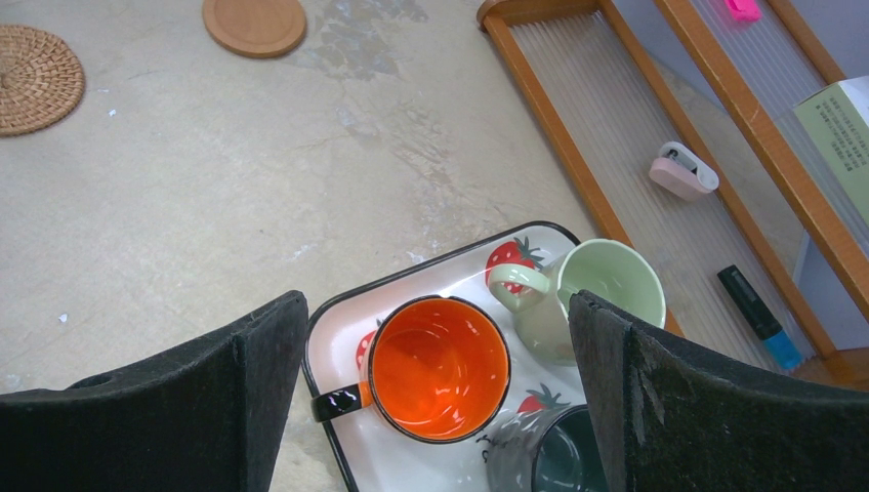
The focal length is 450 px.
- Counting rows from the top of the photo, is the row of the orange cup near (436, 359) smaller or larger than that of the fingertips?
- Larger
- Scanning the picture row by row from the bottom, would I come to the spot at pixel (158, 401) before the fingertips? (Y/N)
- Y
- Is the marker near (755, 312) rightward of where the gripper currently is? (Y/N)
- Y
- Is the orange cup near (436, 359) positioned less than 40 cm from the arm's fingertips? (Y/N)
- Y
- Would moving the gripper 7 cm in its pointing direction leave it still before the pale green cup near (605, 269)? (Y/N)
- Y
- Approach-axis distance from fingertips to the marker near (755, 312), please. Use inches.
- Approx. 5.4 in
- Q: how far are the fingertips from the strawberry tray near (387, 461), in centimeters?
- Approx. 22.0 cm
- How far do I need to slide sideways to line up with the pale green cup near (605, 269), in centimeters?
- Right by 12.7 cm
